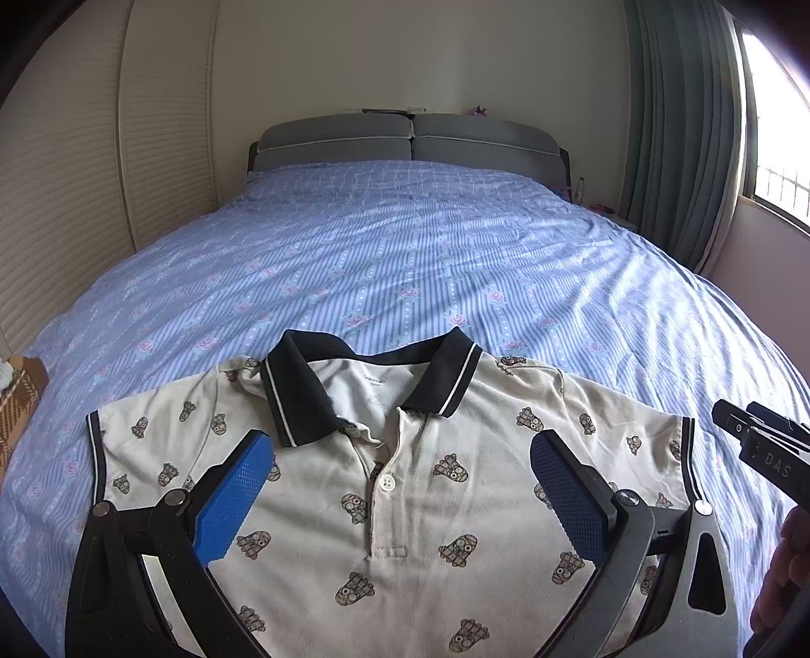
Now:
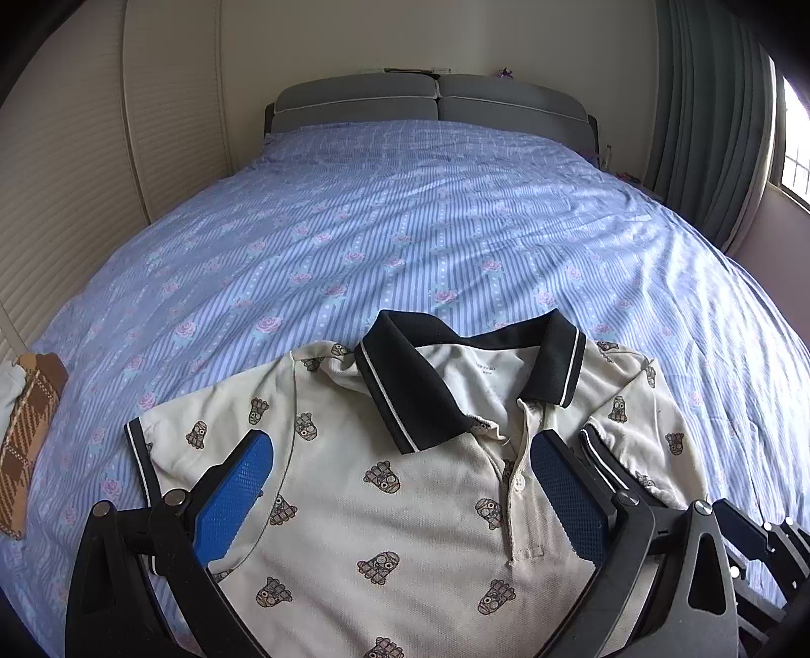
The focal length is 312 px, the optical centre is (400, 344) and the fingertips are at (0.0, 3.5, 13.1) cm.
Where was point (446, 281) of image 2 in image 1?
[362, 307]
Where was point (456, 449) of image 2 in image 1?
[331, 448]
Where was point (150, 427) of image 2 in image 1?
[105, 418]
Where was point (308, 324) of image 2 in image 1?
[236, 343]
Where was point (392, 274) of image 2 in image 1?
[314, 302]
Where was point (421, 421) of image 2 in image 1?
[302, 422]
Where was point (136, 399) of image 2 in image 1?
[100, 399]
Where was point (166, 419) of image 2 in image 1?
[118, 412]
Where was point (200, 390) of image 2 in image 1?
[146, 392]
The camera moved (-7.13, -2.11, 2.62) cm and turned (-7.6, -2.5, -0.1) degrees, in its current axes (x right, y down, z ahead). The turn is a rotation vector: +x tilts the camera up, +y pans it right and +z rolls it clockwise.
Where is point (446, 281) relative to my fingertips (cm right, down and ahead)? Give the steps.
In image 1: (362, 307)
Lens distortion: small
Without the rotation = (362, 307) rotated by (7.6, 2.5, 0.1) degrees = (375, 264)
Shift in x = 375 - 446 = -71 px
Pixels from centre = 375 - 400 = -25 px
Depth = (focal length * move right - pixels from centre * move ahead) / shift = (312 * (-7.13) - (-25) * 2.62) / (-71) = (-2224.56 - (-65.5)) / (-71) = -2159.06 / (-71) = 30.4 cm
Right of the camera ≈ 4.6 cm
Down from the camera ≈ -6.2 cm
Offset = (right, down, depth) - fingertips = (4.6, -6.2, 30.4) - (0.0, 3.5, 13.1) = (4.6, -9.7, 17.3) cm
If I closed now, would that point be between the fingertips? no
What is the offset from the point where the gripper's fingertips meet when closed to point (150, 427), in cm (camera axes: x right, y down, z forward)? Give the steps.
In image 1: (105, 418)
Lens distortion: too large to triangulate
Depth ≈ 17.3 cm
Right of the camera ≈ -19.0 cm
Down from the camera ≈ 6.3 cm
Offset = (right, down, depth) - fingertips = (-19.0, 6.3, 17.3) - (0.0, 3.5, 13.1) = (-19.0, 2.8, 4.2) cm
If I closed now, would that point be between the fingertips? no
